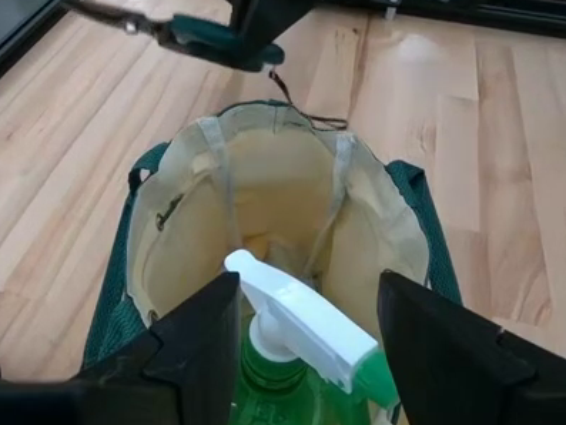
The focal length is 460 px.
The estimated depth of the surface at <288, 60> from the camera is fifty-five centimetres.
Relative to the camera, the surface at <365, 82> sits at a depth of fifty-three centimetres.
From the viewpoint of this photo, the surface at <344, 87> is fifty-two centimetres away.
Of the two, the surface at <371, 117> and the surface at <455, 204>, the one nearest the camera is the surface at <455, 204>.
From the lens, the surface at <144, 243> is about twenty-one centimetres away.
